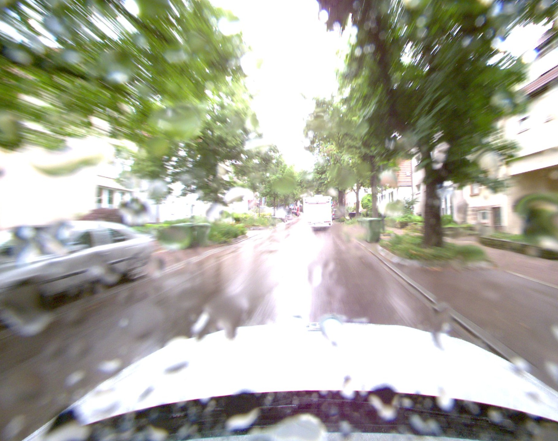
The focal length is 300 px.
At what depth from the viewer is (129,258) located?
279 inches

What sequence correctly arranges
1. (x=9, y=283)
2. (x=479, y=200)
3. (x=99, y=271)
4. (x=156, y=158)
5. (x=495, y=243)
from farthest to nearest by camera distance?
(x=479, y=200), (x=156, y=158), (x=495, y=243), (x=99, y=271), (x=9, y=283)

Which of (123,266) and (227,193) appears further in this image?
(227,193)

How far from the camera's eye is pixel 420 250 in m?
7.58

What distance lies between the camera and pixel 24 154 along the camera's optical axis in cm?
720

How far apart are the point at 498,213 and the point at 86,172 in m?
23.3

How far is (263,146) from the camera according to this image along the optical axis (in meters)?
18.2

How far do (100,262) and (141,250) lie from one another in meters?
1.37

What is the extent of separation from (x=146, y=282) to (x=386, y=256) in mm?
6391

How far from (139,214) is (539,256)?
58.8ft

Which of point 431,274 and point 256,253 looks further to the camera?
point 256,253

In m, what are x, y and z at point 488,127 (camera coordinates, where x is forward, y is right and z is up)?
(8.16, 6.34, 2.76)

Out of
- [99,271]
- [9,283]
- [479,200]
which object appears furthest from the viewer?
[479,200]

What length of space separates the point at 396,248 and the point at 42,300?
803cm

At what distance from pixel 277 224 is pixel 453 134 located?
1146 inches

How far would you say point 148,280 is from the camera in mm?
7506

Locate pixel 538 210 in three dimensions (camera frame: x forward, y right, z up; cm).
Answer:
(834, 810, 29)

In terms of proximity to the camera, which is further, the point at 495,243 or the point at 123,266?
the point at 495,243

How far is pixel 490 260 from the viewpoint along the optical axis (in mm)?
7395

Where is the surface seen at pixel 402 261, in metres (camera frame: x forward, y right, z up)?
(7.69, 3.36, -1.08)

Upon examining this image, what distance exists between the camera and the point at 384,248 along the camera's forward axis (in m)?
9.40

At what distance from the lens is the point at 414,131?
720 cm

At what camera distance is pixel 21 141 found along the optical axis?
22.8 ft
